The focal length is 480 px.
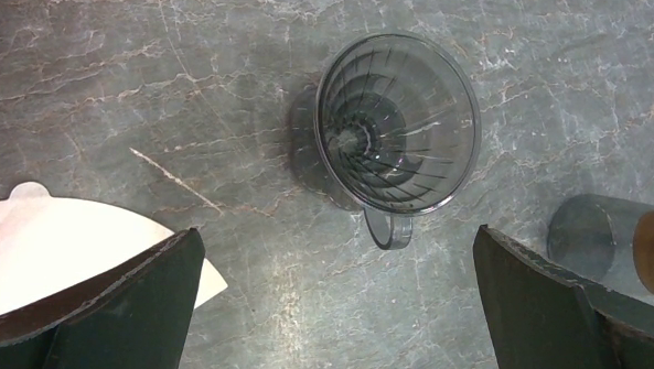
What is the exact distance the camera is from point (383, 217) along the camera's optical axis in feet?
0.931

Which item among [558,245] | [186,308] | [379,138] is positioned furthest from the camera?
[558,245]

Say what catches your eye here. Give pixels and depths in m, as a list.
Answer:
- table [332, 246]: 0.334 m
- white filter [56, 241]: 0.274 m
- dark smoked dripper [398, 123]: 0.320 m

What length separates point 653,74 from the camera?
468 millimetres

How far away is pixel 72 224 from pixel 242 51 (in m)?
0.149

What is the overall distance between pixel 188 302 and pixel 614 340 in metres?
0.105

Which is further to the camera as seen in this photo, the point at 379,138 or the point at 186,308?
the point at 379,138

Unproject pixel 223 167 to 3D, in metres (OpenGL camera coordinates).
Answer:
(-0.067, 0.011, -0.310)

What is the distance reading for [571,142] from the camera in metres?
0.422

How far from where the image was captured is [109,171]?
28.6cm

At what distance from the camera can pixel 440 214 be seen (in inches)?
14.48

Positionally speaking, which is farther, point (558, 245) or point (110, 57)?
point (558, 245)

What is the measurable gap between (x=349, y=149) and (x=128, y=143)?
0.144 m

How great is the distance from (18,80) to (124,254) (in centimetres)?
11.5

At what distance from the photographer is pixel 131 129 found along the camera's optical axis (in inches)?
11.48

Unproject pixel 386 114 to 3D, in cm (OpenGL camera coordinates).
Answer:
(4.1, 4.8, -32.3)

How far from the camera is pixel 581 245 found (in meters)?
0.384

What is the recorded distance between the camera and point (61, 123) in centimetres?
27.8
